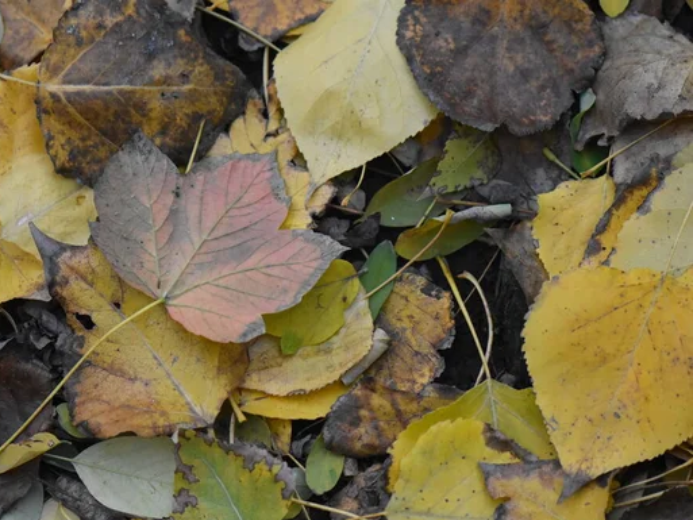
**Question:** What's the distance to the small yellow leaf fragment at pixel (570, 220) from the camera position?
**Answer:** I'd estimate 39.8 cm.

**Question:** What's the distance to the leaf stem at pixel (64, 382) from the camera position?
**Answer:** I'd estimate 40.1 cm.

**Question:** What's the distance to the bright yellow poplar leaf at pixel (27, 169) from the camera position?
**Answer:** I'd estimate 41.7 cm.

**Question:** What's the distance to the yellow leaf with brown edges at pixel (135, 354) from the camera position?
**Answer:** I'd estimate 40.0 cm.

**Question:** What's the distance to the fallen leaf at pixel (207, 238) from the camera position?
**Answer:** I'd estimate 39.5 cm.

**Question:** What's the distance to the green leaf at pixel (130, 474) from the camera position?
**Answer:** I'd estimate 40.4 cm.

